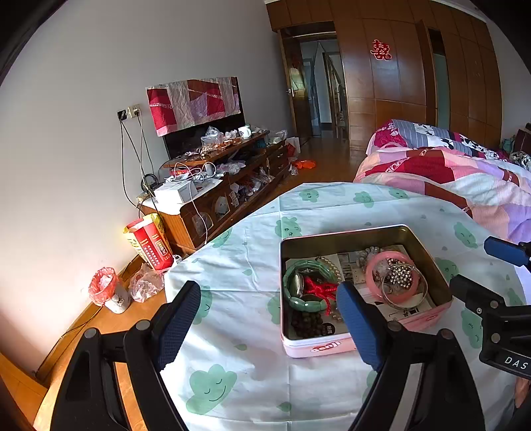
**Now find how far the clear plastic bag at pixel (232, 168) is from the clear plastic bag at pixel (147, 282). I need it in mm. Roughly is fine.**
My estimate is 924 mm.

